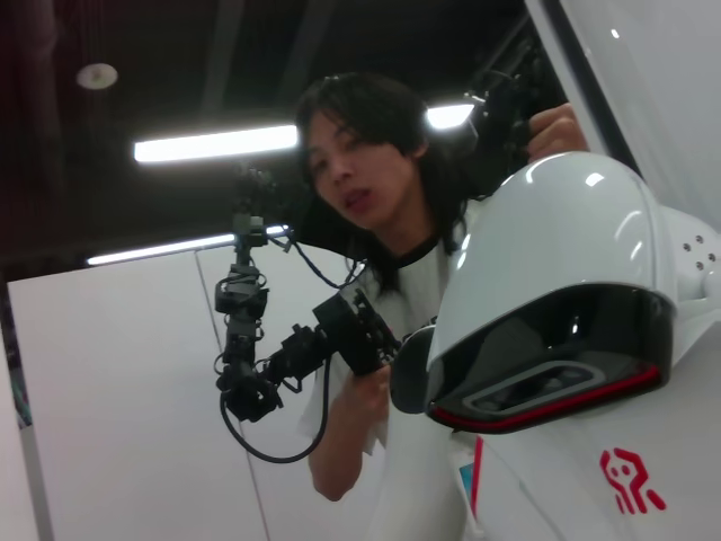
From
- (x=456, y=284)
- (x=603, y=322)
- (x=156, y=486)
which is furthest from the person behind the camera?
(x=156, y=486)

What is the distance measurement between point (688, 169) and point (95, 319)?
1.27 metres

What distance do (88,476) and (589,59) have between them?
46.45 inches

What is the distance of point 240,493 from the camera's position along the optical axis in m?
1.35

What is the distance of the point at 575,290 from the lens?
26.4 cm

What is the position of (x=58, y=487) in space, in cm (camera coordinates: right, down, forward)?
(-55.2, 40.2, 129.8)

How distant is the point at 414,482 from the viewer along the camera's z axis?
55.2 cm

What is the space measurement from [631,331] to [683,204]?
0.25m

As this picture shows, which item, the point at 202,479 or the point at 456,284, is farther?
the point at 202,479

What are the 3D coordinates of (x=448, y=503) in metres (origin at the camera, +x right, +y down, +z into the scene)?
(0.075, 0.180, 0.539)

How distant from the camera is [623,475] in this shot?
0.31 m

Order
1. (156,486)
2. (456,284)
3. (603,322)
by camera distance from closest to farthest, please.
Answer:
1. (603,322)
2. (456,284)
3. (156,486)

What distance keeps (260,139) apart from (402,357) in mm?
3453

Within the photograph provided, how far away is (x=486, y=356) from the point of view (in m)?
0.30

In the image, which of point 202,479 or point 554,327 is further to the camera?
point 202,479

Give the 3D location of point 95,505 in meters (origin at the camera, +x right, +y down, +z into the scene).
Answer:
(-0.481, 0.435, 1.294)

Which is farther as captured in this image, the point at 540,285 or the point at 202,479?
the point at 202,479

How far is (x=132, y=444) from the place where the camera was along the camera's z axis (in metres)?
1.35

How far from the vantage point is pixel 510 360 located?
0.29 metres

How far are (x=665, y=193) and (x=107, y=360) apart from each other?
1.21m

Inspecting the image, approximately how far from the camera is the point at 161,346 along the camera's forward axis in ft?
4.76

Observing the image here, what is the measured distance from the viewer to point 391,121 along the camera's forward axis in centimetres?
90.8

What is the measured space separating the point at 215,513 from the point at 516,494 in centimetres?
103.9
